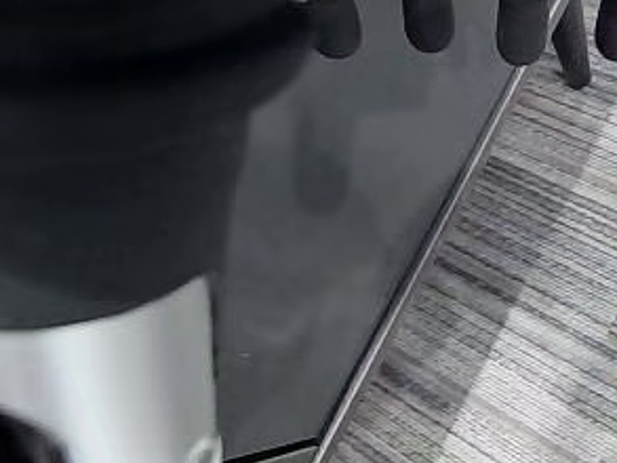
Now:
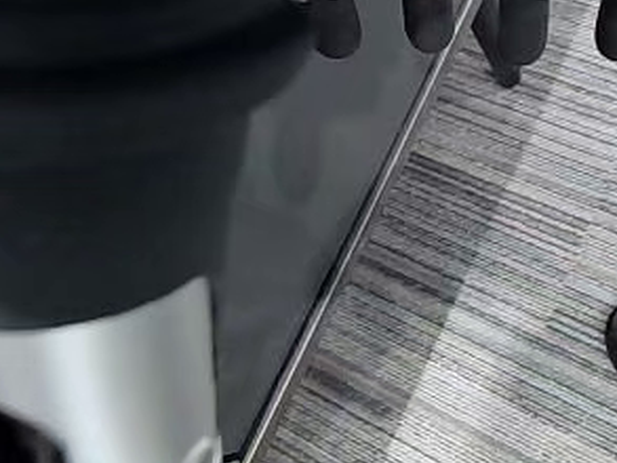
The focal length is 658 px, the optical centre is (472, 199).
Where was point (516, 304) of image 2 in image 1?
[578, 308]
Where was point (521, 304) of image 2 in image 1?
[583, 308]
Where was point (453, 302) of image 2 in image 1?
[514, 301]
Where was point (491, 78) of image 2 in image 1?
[560, 79]
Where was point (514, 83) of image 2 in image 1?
[584, 84]
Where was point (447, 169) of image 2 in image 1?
[512, 168]
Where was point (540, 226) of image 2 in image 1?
[605, 230]
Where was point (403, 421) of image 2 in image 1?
[460, 417]
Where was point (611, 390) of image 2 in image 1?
out of view
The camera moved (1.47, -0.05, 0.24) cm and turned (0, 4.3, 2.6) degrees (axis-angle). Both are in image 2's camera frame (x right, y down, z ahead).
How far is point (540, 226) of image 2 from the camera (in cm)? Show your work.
Same point in image 1: (605, 230)
Lens distortion: small
With the camera's turn undone = (605, 230) rotated by (0, -4.3, -2.6) degrees = (556, 225)
Shift in x = 556 - 540 = 16 px
Pixels from centre = 556 - 472 = 84 px
Depth = (focal length · move right - pixels from centre · move ahead) / shift = (658 · 1.47 - 84 · 0.24) / 16 = (967.26 - 20.16) / 16 = 947.1 / 16 = 59.2 cm
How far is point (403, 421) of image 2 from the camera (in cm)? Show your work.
Same point in image 1: (460, 417)
Lens distortion: small
With the camera's turn undone = (460, 417) rotated by (0, -4.3, -2.6) degrees = (420, 419)
Shift in x = 420 - 403 = 17 px
Pixels from centre = 420 - 472 = -52 px
Depth = (focal length · move right - pixels from centre · move ahead) / shift = (658 · 1.47 - (-52) · 0.24) / 17 = (967.26 - (-12.48)) / 17 = 979.74 / 17 = 57.6 cm
